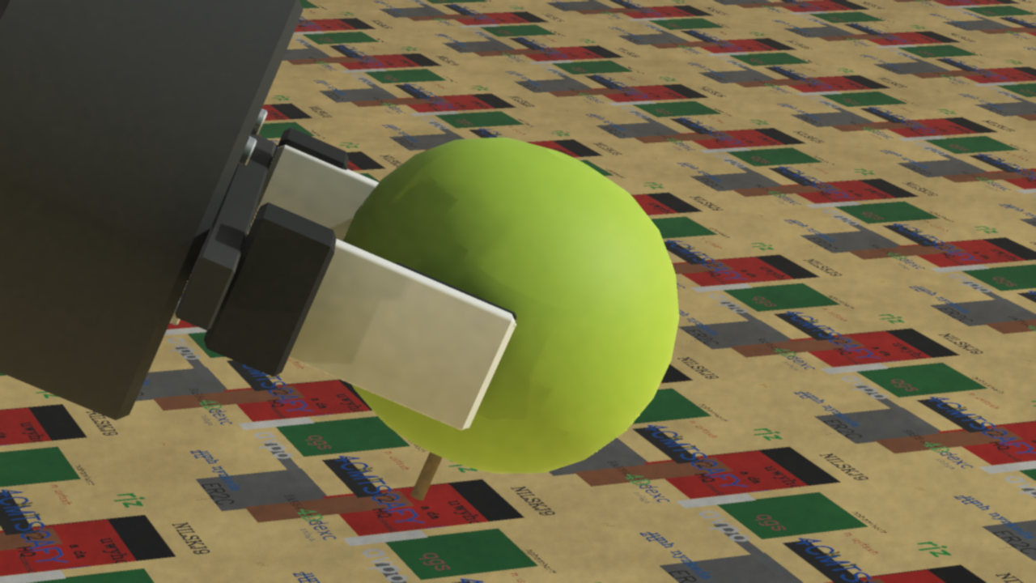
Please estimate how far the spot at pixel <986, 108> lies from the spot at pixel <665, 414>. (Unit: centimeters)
Around 84.5 centimetres.
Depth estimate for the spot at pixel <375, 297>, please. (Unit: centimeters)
Around 45.0 centimetres.
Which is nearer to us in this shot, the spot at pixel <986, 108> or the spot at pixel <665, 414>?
The spot at pixel <665, 414>.
